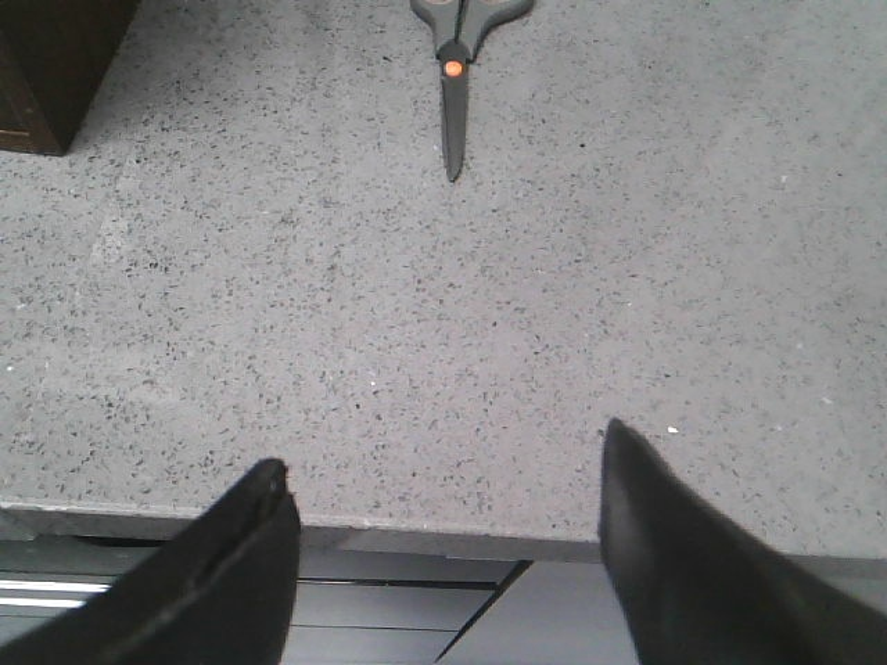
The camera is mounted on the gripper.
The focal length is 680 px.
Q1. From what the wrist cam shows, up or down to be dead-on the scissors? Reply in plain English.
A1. Go up to aim at the scissors.

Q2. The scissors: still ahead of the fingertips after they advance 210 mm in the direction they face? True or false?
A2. True

